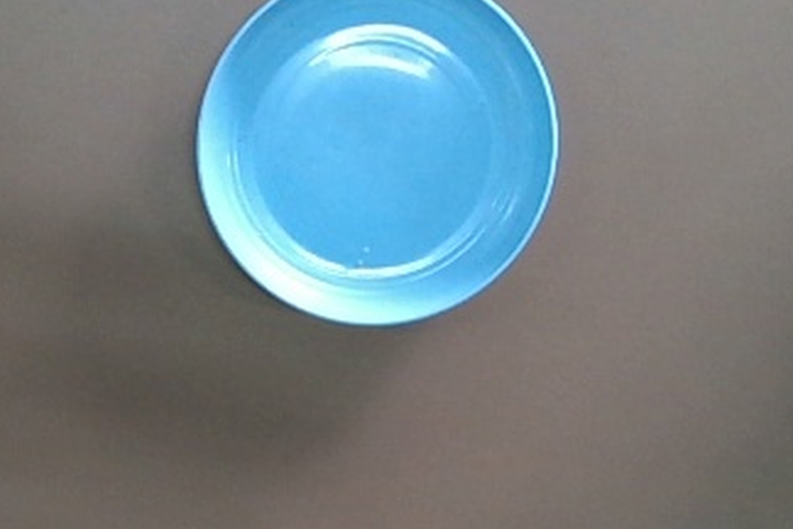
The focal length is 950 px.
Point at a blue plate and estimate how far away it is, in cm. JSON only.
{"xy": [380, 113], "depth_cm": 53.2}
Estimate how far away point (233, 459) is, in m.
0.58
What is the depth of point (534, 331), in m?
0.57
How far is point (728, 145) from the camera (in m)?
0.55
